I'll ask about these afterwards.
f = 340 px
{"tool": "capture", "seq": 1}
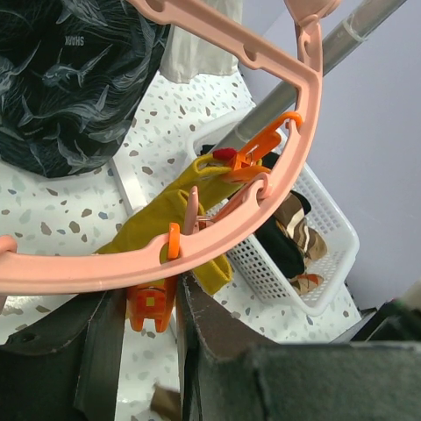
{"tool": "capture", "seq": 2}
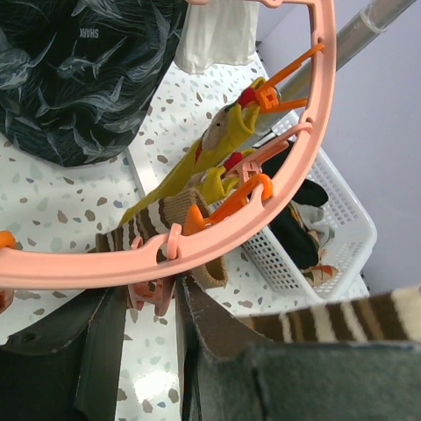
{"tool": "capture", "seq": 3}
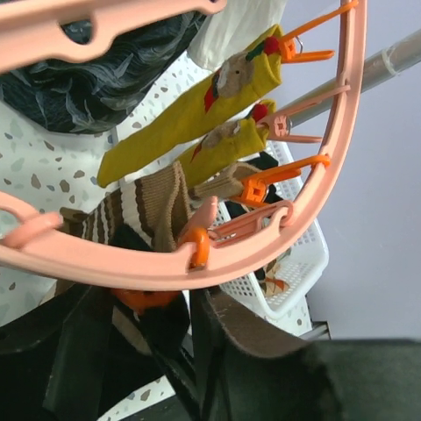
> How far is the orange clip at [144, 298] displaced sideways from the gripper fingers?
left 0.1 inches
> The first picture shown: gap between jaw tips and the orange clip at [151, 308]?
0.8 inches
